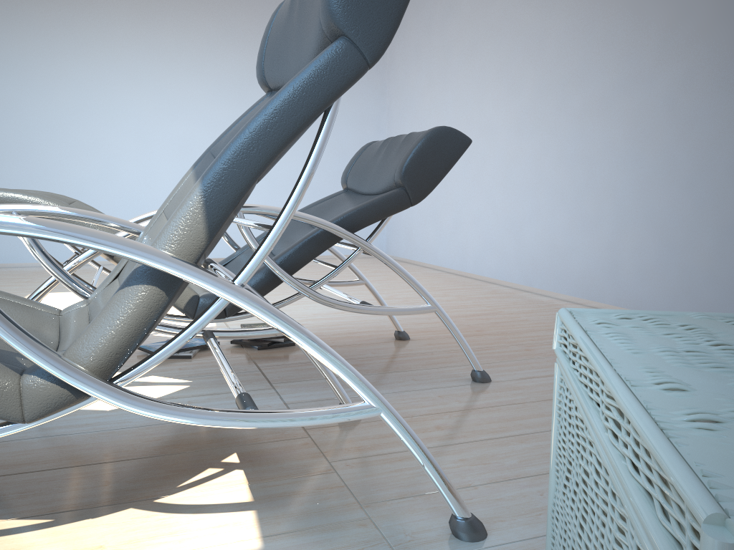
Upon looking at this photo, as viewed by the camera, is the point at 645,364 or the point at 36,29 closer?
the point at 645,364

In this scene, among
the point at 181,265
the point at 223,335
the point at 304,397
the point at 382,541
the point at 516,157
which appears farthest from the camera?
the point at 516,157

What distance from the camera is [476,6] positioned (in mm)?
5335

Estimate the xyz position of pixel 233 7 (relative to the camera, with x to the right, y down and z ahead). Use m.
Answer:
(-1.38, -2.77, 6.57)

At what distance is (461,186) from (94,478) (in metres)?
4.58

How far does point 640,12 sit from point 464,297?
6.76 feet

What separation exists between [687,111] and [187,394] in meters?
2.88

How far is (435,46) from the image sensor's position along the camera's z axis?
19.9 feet

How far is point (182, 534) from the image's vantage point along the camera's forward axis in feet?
4.29

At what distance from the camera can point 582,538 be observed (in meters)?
0.81

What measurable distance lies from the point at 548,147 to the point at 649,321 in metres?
3.74

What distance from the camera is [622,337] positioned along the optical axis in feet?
2.77

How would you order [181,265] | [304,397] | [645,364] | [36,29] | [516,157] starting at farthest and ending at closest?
1. [36,29]
2. [516,157]
3. [304,397]
4. [181,265]
5. [645,364]

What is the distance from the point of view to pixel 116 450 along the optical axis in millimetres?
1742

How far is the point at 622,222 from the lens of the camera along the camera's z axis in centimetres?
383

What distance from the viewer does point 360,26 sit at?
1.13 m

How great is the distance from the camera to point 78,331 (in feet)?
4.72

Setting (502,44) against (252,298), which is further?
(502,44)

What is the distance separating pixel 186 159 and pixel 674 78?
474 cm

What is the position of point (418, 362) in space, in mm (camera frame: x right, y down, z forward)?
(218, 370, 2702)

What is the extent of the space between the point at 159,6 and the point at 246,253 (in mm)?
4761

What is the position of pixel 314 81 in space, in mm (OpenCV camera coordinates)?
(-93, -343, 1125)

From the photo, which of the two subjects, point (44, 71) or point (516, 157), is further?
point (44, 71)
